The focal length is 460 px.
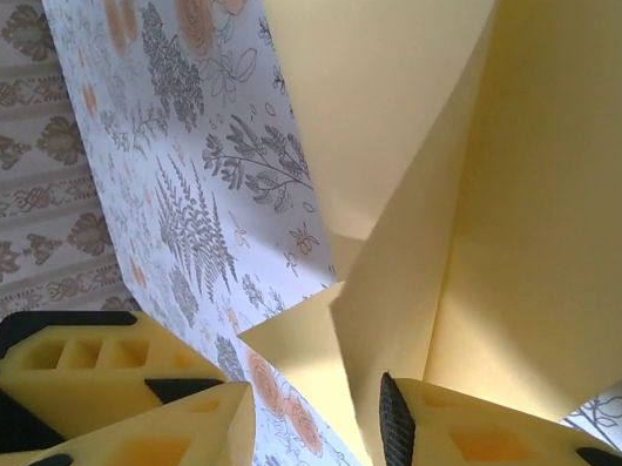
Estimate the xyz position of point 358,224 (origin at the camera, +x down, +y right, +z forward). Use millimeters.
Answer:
(-2, 14, 136)

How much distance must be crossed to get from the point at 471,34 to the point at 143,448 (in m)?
0.092

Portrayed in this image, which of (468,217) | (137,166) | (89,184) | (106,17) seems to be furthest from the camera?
(89,184)

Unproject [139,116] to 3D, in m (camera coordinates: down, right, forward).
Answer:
(-0.082, -0.121, 0.322)

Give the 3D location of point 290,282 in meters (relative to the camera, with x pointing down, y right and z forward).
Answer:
(0.020, -0.008, 0.190)

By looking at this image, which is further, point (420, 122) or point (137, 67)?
point (137, 67)

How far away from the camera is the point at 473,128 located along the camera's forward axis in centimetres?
9.3

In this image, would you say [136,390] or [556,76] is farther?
[136,390]

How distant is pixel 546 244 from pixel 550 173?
0.046 ft

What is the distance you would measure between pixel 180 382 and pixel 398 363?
59mm

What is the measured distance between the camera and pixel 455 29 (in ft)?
0.291

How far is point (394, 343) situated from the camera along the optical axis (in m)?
0.109

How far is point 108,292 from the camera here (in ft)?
2.399

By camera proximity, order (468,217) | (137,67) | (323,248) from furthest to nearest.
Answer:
(137,67) → (323,248) → (468,217)

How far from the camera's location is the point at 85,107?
52.0cm

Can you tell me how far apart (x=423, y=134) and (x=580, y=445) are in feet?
0.222

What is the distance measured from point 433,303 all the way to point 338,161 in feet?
0.162

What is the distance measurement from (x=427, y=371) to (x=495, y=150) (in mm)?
66

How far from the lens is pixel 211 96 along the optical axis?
20.2 centimetres

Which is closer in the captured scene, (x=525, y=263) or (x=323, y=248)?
(x=525, y=263)

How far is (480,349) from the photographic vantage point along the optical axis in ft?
0.356

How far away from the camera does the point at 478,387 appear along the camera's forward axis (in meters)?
0.112

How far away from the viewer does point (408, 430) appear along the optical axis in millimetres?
73
